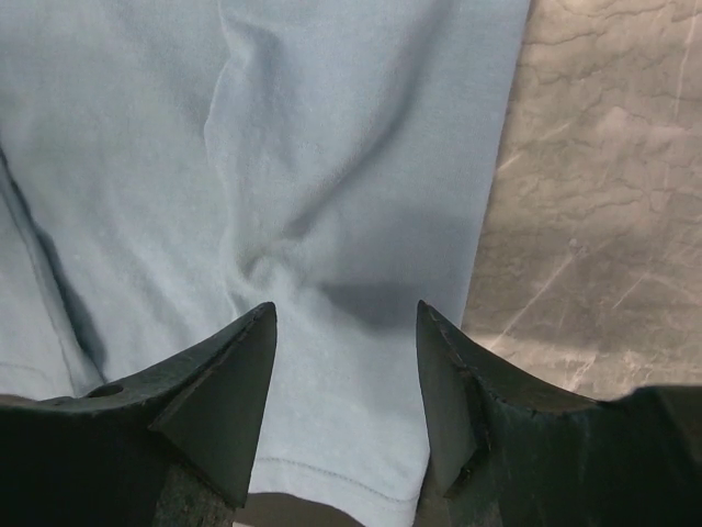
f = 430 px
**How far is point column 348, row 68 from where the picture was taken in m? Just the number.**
0.134

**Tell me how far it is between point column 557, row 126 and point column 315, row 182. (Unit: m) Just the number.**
0.081

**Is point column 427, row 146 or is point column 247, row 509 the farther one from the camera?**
point column 247, row 509

